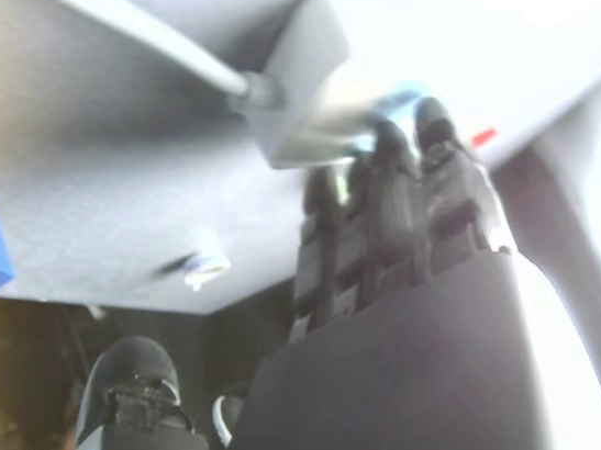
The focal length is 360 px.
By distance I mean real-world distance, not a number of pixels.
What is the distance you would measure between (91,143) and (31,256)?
108 mm

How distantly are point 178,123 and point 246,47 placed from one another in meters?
0.047

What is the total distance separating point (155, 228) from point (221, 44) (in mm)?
159

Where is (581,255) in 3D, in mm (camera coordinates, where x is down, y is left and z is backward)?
(52, -501, -601)

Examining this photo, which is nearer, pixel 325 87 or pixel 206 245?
pixel 325 87

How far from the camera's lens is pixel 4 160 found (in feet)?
0.473

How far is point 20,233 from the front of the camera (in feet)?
0.630

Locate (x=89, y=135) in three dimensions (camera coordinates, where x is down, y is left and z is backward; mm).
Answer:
(-34, 82, -151)

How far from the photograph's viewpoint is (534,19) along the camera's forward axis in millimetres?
208

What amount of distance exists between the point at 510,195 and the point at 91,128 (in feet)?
2.355

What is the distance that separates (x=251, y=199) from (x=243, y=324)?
588 mm

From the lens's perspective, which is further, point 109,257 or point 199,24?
point 109,257

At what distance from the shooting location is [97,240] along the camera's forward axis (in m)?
0.239

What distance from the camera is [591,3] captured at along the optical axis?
0.716 feet

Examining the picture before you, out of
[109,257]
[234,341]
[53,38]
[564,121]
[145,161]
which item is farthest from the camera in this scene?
[234,341]

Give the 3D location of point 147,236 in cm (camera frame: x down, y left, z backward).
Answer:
(0.9, 10.8, -26.9)

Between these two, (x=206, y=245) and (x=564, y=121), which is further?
(x=564, y=121)

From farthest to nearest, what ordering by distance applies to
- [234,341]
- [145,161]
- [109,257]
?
[234,341], [109,257], [145,161]

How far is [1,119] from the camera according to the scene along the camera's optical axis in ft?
0.414

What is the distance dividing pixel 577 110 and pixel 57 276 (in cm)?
62.7

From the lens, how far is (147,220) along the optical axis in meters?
0.244

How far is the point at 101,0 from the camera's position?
8.8cm

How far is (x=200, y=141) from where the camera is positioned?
18.7 centimetres
